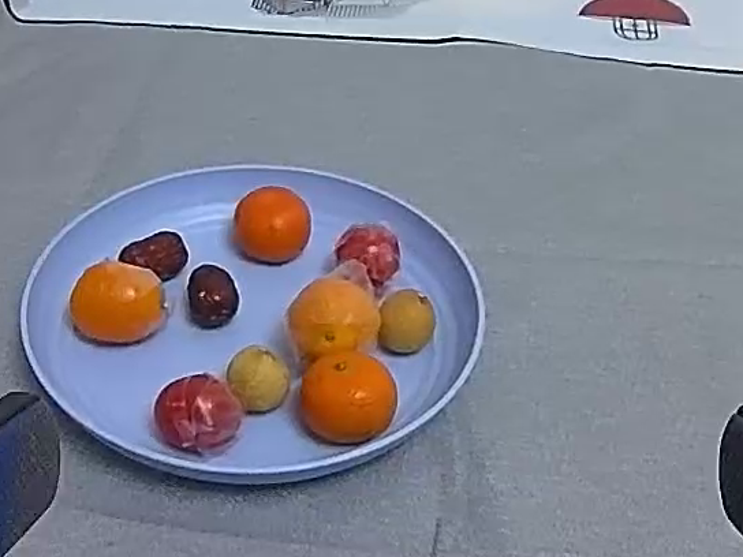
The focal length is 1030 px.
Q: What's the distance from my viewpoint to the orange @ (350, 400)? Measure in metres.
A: 0.386 m.
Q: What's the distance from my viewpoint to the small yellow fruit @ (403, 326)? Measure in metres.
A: 0.432 m.
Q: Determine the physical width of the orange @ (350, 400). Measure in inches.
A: 1.5 in.
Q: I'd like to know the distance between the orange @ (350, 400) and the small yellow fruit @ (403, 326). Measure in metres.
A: 0.055 m.
